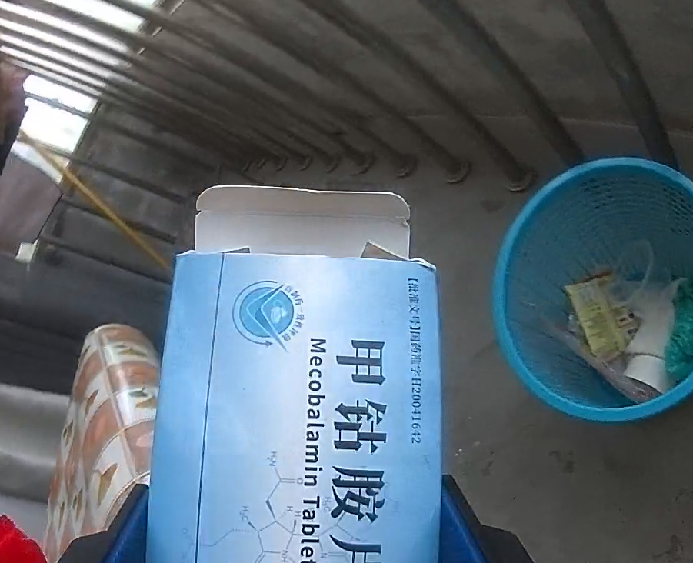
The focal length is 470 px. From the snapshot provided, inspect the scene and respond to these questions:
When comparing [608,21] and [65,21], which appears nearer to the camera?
[608,21]

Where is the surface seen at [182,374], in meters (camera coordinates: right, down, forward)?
(-0.040, 0.022, 0.109)

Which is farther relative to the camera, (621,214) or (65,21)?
(65,21)

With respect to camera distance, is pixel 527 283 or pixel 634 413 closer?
pixel 634 413

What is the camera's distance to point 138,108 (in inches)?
55.16

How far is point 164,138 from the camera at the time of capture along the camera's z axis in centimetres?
160.8

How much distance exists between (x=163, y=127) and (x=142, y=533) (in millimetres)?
1654

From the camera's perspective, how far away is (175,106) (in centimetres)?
128.6

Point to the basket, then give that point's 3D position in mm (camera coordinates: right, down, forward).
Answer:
(549,355), at (215, 70, 462)

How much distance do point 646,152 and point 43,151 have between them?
4.939 ft

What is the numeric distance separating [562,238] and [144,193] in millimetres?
1523

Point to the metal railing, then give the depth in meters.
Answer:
(477, 28), 0.448 meters

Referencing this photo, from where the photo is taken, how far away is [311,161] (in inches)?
53.27

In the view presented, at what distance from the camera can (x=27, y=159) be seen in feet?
3.85

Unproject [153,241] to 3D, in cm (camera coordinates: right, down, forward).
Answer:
(-71.1, -16.6, 166.8)

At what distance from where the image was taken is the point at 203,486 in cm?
9.7

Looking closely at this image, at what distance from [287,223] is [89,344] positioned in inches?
29.85

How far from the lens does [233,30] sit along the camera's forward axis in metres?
0.76

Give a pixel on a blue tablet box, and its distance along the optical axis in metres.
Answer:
(294, 508), 0.097 metres

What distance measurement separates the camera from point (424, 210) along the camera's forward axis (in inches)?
36.48
